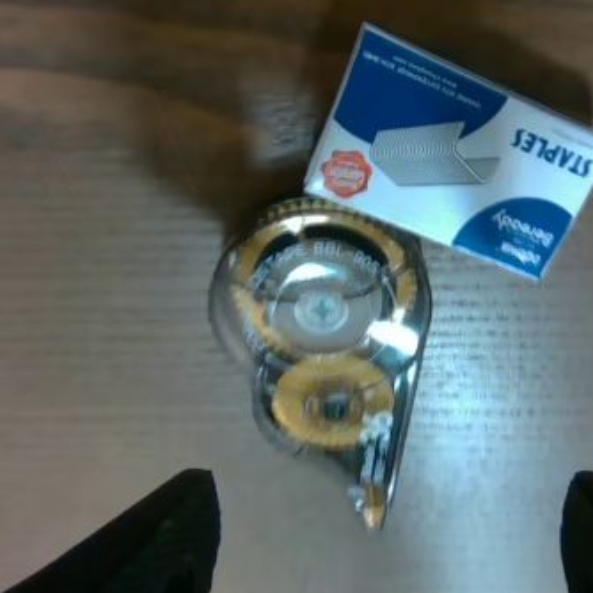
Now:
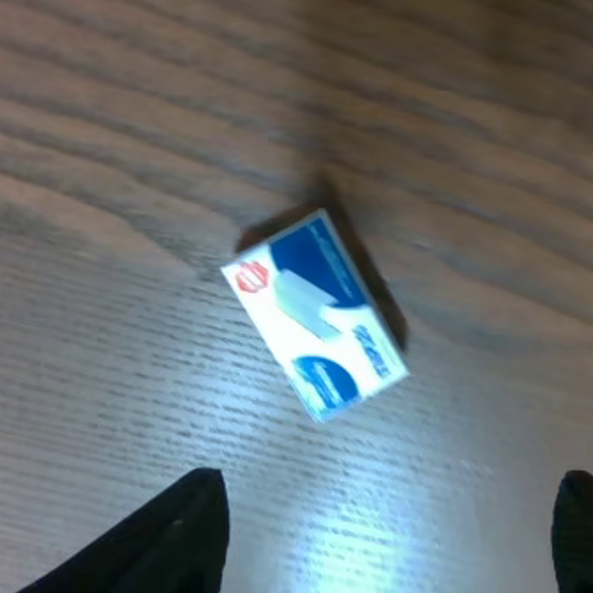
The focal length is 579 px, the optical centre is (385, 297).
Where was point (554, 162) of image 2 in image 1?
out of view
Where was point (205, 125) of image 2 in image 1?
out of view
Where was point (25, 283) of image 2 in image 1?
[55, 213]
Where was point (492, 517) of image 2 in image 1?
out of view
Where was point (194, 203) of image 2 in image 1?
[237, 30]
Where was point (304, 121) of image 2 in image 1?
out of view
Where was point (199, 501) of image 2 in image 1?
on the gripper
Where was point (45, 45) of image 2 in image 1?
out of view
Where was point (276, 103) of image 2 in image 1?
out of view
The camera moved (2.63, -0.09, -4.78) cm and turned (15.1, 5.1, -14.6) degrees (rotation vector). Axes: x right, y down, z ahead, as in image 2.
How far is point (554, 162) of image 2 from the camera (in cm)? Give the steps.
Same point in image 1: out of view, so can't triangulate
Depth ≈ 16.3 cm
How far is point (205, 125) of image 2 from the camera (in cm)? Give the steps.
Same point in image 1: out of view, so can't triangulate
Depth ≈ 15.7 cm
